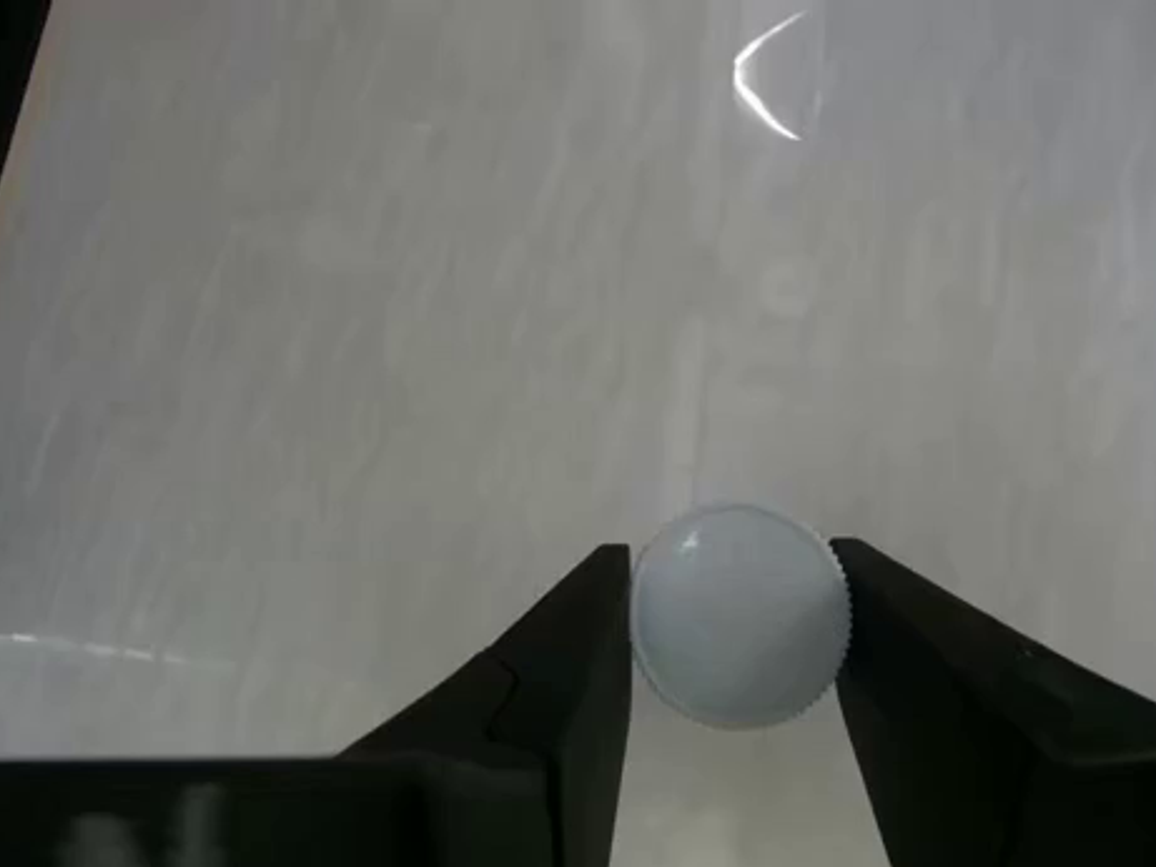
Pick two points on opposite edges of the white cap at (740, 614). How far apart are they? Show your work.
True size ≈ 2.4 cm
Edges: (740, 504), (740, 730)
Apparent size = 730 - 504 = 226 px
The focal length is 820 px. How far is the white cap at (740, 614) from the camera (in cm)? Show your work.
Distance from the camera = focal length * true size / apparent size = 820 * 2.4 / 226 = 8.7 cm
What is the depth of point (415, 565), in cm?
16.8
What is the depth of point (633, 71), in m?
0.18
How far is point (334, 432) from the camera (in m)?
0.18
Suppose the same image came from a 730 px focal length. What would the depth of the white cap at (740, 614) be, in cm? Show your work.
Distance from the camera = focal length * true size / apparent size = 730 * 2.4 / 226 = 7.8 cm
